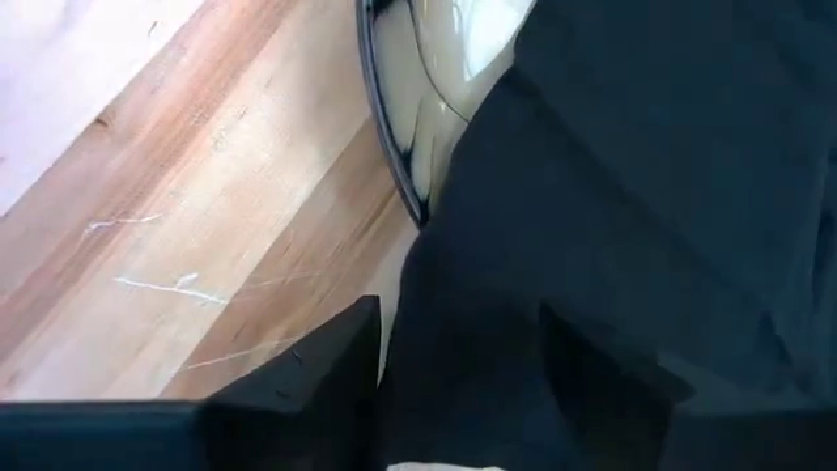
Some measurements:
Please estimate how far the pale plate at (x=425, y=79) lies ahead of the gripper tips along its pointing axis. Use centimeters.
1.8 cm.
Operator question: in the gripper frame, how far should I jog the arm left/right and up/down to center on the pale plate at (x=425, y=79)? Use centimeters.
Left by 0.9 cm / up by 5.7 cm.
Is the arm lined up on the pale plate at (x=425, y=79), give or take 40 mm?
No.
